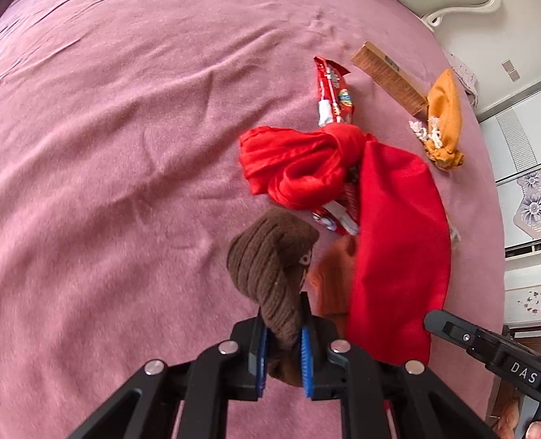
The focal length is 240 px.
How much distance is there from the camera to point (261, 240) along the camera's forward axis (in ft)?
0.326

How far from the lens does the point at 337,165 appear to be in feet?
0.478

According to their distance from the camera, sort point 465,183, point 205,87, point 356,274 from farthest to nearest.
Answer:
point 465,183 → point 205,87 → point 356,274

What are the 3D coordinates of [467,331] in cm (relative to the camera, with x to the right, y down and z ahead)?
(14.1, 7.7, 11.6)

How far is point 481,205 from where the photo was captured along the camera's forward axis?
13.10 inches

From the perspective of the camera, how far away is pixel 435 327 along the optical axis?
13.7 centimetres

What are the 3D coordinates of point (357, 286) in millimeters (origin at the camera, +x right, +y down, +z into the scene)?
(49, 38, 128)

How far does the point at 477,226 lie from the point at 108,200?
488 mm

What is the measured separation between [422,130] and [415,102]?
0.153ft

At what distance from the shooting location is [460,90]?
23.13 inches

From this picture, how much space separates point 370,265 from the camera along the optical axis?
5.25 inches

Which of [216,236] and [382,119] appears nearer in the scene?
[216,236]

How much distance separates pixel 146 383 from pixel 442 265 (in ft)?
0.660

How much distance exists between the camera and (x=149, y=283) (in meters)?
0.131

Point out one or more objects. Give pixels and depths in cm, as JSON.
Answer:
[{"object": "red bag", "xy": [398, 253], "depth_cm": 13.9}, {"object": "brown knit sock", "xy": [272, 269], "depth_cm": 9.3}]

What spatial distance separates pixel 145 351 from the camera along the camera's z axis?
0.116 metres

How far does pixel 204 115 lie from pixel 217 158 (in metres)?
0.042
